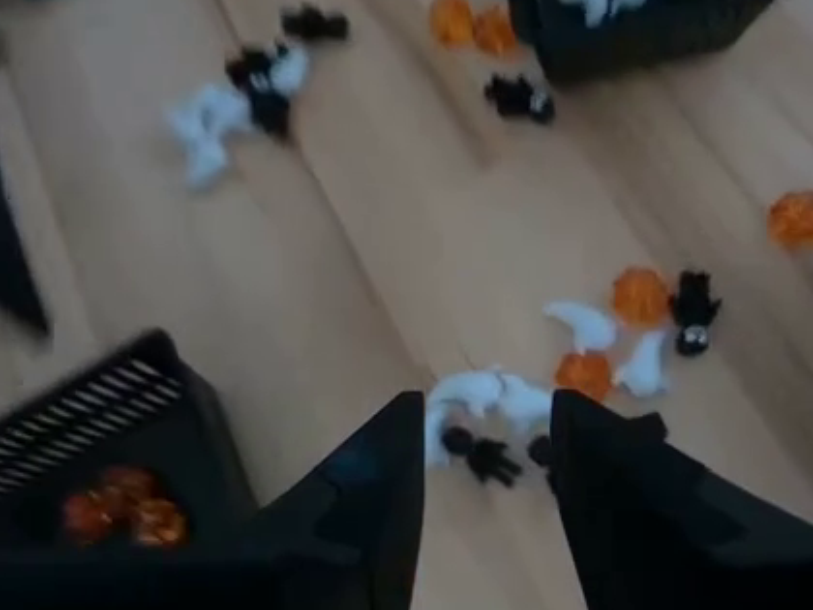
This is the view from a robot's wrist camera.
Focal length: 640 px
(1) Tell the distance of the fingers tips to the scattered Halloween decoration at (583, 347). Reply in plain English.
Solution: Right now, the scattered Halloween decoration at (583, 347) is 0.164 m from the gripper tips.
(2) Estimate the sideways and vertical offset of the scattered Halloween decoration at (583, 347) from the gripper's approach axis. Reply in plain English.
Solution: In the gripper's own frame, pointing the fingers straight at the scattered Halloween decoration at (583, 347) calls for a shift of 0.054 m right and 0.055 m down.
